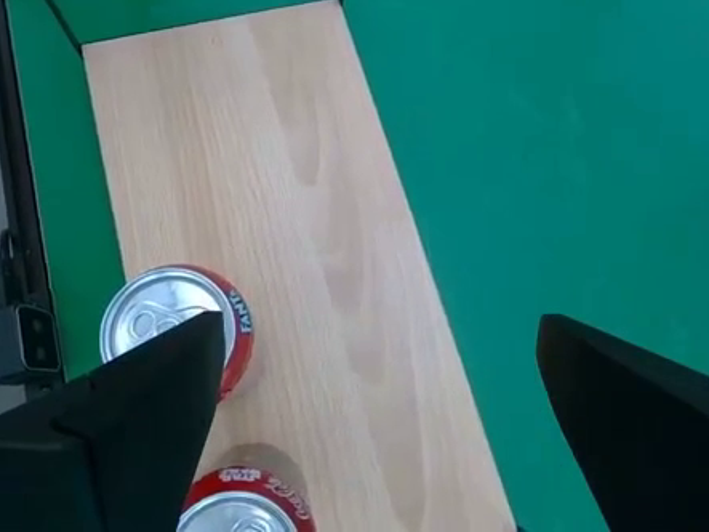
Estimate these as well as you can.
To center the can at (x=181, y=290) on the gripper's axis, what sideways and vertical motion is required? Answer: 7.4 cm left, then 3.9 cm down.
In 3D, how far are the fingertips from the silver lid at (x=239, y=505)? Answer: Approximately 13.0 cm.
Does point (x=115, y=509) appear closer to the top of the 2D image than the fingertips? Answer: No.
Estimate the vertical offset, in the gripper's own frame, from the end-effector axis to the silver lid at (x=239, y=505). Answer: 10.8 cm down.
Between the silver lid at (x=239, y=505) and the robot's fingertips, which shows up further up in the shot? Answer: The robot's fingertips.
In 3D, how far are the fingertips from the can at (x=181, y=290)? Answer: Approximately 13.2 cm.
